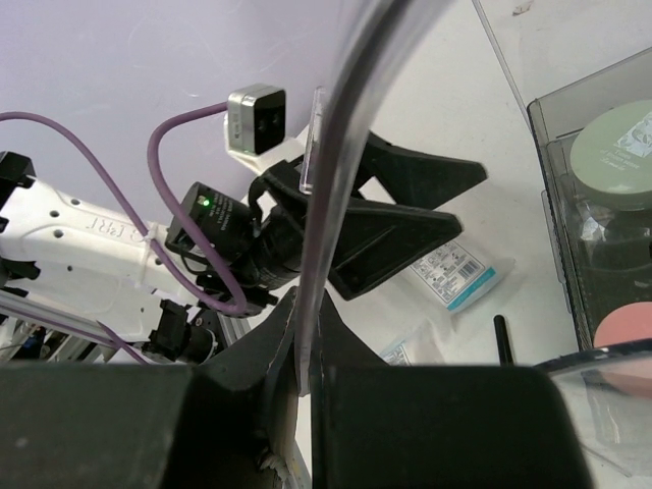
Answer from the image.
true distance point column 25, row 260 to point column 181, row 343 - 28.0 centimeters.
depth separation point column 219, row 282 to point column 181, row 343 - 23.7 centimeters.
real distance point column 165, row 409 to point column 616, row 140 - 33.2 centimeters.
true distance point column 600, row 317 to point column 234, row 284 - 26.3 centimeters.
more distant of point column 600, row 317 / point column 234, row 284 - Point column 234, row 284.
